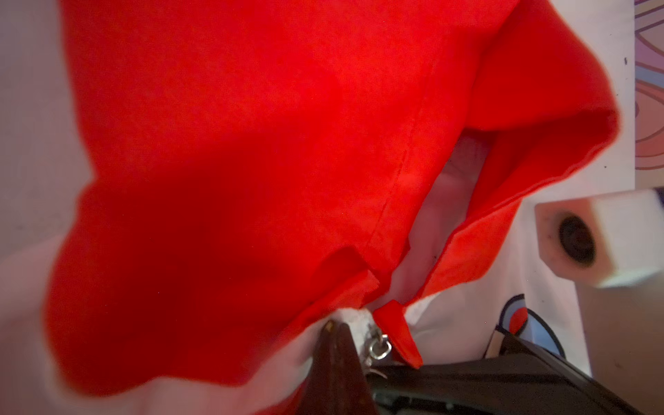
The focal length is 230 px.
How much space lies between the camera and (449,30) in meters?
0.075

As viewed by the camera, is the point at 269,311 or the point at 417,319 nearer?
the point at 269,311

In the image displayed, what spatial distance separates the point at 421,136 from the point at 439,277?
6.2 cm

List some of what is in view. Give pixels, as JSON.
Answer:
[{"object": "metal slider ring", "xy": [377, 346]}]

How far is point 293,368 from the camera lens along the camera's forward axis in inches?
3.47

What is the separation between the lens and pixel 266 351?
0.279ft

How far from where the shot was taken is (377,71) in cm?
7.0

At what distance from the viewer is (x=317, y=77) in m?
0.063

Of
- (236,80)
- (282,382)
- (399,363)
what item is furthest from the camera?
(399,363)

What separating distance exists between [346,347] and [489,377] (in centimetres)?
7.3

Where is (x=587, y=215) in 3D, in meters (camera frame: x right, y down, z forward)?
(0.095, 0.004, 0.086)

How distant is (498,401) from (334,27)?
141 mm

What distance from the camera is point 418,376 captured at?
0.344 feet

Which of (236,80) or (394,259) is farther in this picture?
(394,259)

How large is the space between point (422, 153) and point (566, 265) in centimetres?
8.2

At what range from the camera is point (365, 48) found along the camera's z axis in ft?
0.219

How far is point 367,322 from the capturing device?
0.103 metres

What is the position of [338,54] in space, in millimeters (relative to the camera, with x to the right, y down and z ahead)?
(2, -39, 64)
